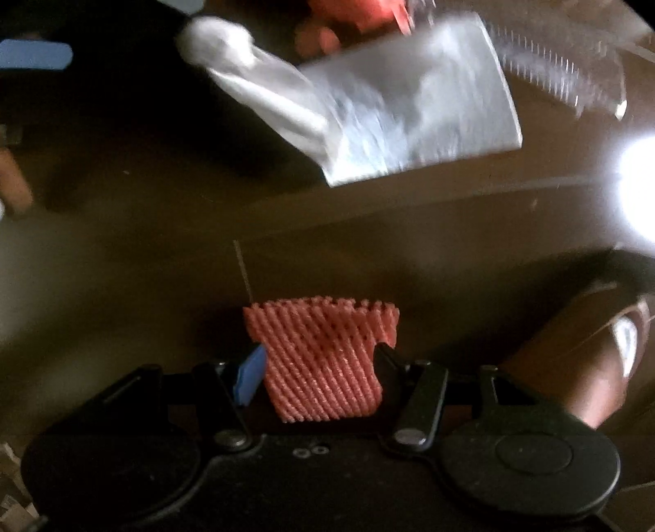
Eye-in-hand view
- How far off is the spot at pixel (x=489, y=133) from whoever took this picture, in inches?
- around 5.1 inches
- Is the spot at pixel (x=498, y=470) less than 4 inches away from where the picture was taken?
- yes
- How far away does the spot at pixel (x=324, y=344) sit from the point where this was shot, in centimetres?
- around 17.5 centimetres
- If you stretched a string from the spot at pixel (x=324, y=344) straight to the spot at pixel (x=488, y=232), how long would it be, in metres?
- around 0.131 metres
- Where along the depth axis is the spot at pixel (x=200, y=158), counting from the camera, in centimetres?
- around 18.5 centimetres
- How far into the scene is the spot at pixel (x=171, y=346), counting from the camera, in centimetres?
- around 22.8 centimetres
